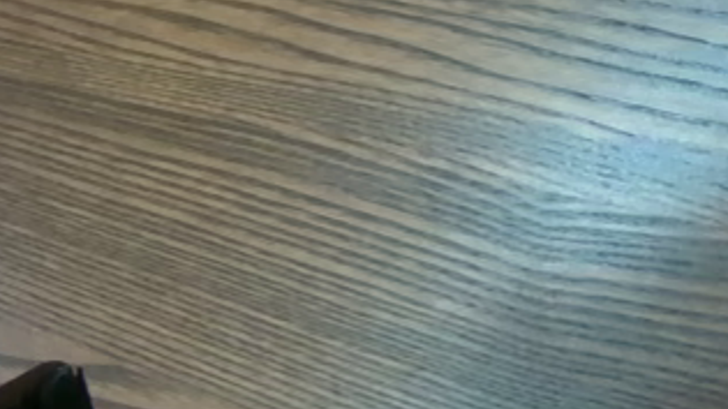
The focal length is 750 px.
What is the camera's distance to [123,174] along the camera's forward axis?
0.901 feet

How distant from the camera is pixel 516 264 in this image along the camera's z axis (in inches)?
8.56

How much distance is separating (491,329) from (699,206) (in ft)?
0.22

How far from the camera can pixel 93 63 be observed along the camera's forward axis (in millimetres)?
281

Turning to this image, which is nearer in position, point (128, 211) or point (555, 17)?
point (555, 17)

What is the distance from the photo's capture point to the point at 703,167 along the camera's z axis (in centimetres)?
19.7

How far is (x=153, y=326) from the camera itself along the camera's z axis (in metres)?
0.27

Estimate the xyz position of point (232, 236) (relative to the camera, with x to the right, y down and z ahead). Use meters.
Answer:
(-0.043, 0.010, 0.256)

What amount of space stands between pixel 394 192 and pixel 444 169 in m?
0.02

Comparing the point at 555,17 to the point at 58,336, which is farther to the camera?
the point at 58,336

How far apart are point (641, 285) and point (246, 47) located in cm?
14.8

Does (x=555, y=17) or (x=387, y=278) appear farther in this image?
(x=387, y=278)

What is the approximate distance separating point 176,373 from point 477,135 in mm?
131

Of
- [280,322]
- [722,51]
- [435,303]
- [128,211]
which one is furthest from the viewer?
[128,211]

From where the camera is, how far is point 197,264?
0.26 metres

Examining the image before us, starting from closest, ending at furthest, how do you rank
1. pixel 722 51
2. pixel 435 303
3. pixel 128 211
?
pixel 722 51, pixel 435 303, pixel 128 211

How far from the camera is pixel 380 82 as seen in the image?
0.770 ft

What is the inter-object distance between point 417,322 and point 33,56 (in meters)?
0.18

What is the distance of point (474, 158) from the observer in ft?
0.73

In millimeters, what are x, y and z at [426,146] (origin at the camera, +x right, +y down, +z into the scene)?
(19, -18, 229)

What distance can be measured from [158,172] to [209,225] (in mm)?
28

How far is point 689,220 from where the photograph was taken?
0.20 m

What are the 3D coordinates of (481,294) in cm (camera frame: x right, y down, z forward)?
(3.5, 2.6, 22.2)
